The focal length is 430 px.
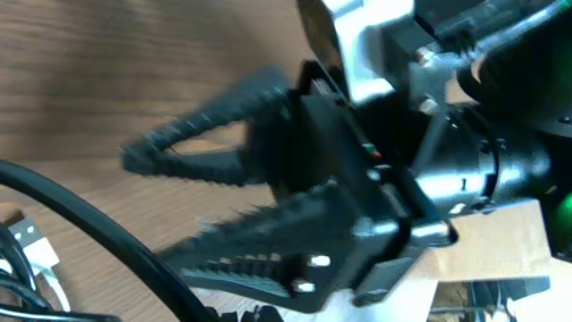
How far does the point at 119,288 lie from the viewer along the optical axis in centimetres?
23.8

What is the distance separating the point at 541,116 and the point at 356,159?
0.081 m

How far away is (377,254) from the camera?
0.156 metres

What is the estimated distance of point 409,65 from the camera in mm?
126

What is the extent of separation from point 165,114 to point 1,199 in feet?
0.443

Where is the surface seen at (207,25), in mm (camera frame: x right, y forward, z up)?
(-69, 374, 118)

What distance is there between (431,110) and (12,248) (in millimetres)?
172

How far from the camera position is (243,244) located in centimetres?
14.7

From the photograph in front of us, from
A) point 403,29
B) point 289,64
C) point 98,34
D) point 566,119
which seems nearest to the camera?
point 403,29

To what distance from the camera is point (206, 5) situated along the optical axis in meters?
0.378

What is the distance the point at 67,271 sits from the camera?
0.695ft

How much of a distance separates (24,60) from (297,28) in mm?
389

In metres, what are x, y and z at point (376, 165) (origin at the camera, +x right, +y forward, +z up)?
(0.033, 0.166, -0.002)

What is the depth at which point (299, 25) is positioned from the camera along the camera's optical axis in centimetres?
56.5

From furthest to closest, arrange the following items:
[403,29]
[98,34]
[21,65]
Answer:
[98,34], [21,65], [403,29]

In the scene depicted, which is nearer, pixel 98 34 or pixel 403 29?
pixel 403 29

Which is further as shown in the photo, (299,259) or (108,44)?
(108,44)

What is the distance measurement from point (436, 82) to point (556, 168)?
11.6 centimetres

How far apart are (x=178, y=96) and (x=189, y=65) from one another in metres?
0.034

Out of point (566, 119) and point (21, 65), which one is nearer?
point (566, 119)

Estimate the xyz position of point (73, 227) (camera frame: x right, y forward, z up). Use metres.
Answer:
(-0.115, 0.220, -0.036)

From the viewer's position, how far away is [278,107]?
195mm

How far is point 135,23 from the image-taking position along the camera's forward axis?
0.966 feet
